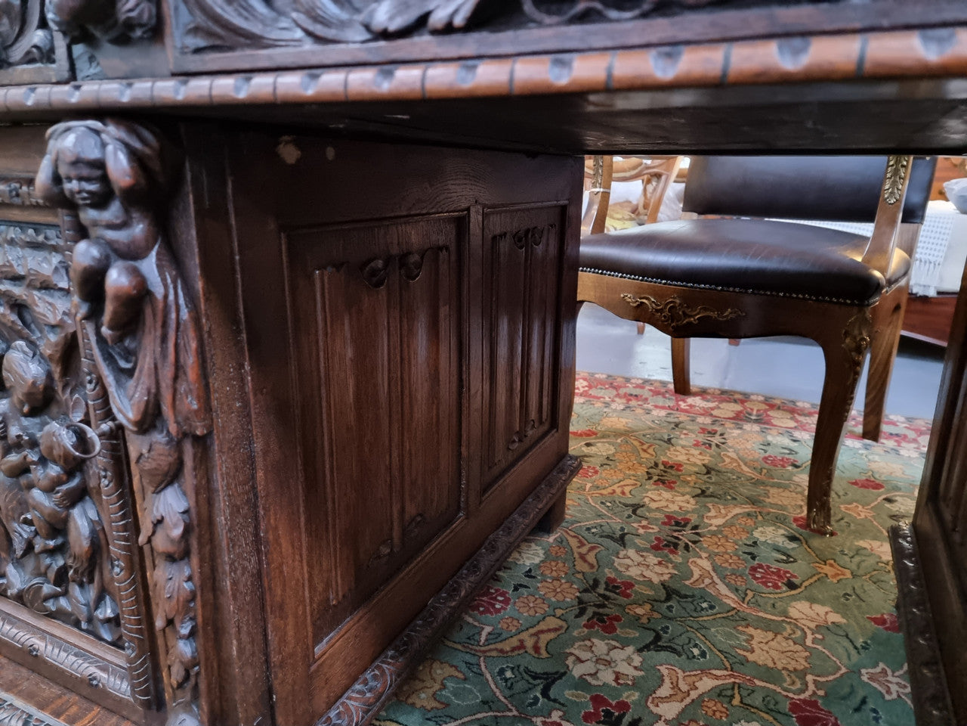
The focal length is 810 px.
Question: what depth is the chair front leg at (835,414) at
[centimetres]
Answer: 139.6 cm

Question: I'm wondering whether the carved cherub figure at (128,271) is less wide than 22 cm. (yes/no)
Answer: Yes

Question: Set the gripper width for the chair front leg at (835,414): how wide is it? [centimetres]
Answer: 5.1 cm

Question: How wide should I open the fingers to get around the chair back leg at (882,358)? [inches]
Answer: 1.9 in

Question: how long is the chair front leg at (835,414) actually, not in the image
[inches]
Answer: 15.0 in

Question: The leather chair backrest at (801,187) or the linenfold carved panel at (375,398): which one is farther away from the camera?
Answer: The leather chair backrest

